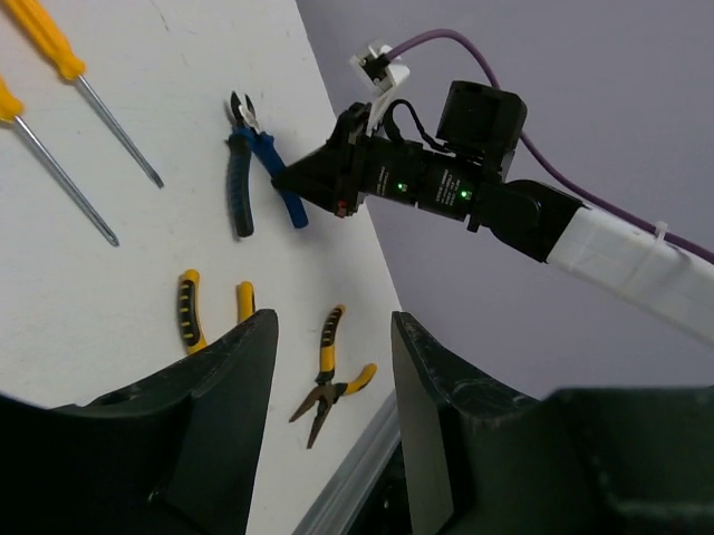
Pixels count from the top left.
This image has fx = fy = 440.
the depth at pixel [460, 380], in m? Maybe 0.09 m.
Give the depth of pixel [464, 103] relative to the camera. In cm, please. About 37 cm.
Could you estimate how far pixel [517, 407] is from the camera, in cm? I'd say 7 cm.
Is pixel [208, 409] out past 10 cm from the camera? no
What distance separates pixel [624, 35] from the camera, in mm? It's 523 mm away.
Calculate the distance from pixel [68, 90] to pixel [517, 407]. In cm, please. Roughly 35 cm in a straight line.
